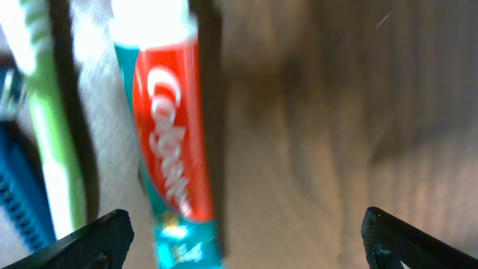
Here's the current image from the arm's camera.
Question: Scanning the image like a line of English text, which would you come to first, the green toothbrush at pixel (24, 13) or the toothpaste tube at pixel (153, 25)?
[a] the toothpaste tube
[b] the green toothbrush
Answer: b

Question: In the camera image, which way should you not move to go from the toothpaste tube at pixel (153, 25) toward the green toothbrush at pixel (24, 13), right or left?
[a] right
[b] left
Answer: a

